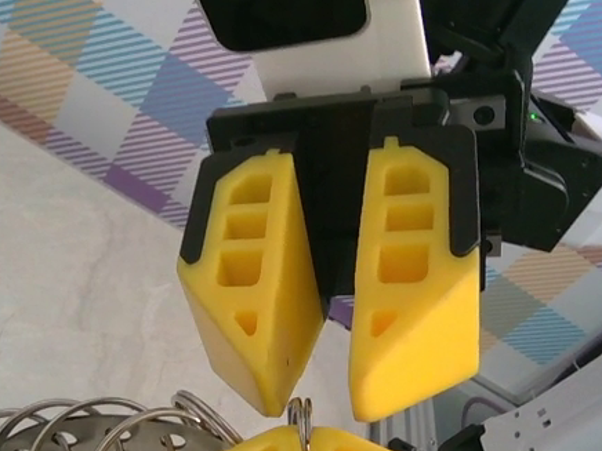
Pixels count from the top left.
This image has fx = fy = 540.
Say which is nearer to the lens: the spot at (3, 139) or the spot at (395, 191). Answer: Should be the spot at (395, 191).
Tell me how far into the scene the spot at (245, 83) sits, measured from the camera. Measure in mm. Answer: I'd say 660 millimetres.
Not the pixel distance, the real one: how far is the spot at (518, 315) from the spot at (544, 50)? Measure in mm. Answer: Close to 379 millimetres.
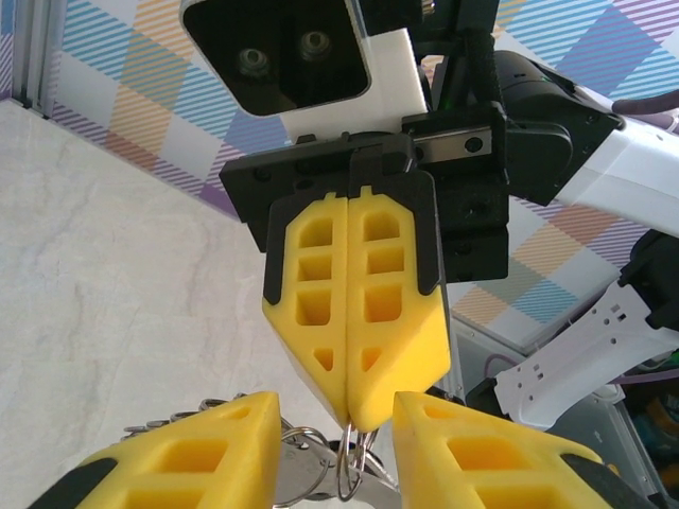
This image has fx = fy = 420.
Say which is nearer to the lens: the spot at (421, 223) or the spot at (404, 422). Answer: Should be the spot at (404, 422).
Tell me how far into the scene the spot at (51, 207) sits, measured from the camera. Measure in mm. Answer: I'd say 515 millimetres.
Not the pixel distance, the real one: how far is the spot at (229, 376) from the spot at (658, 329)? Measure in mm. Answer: Close to 429 millimetres.
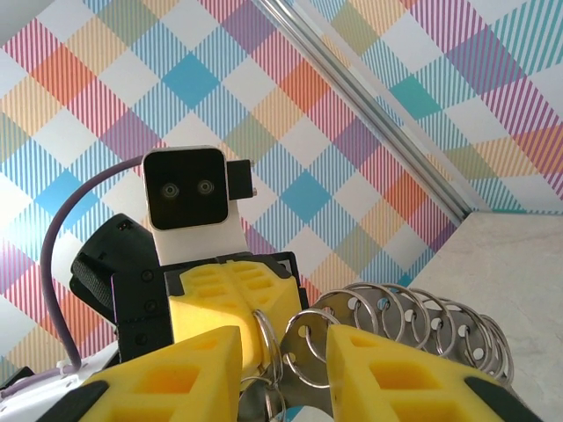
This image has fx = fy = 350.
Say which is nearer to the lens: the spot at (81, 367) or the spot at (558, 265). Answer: Should be the spot at (81, 367).
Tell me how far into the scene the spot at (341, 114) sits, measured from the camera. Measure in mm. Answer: I'd say 788 millimetres.
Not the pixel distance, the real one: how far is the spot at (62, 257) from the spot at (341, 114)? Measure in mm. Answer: Close to 665 millimetres.
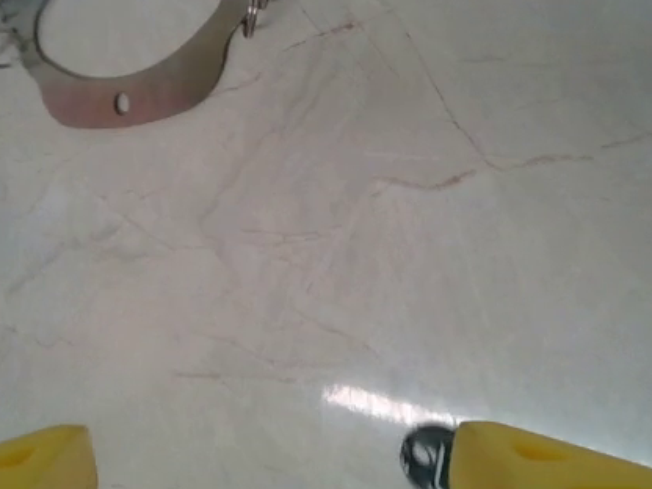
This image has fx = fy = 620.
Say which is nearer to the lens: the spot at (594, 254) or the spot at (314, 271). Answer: Should be the spot at (594, 254).
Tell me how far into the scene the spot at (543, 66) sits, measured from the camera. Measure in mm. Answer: I'd say 151 millimetres.
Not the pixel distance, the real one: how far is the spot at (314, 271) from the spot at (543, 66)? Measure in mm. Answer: Close to 87 millimetres.
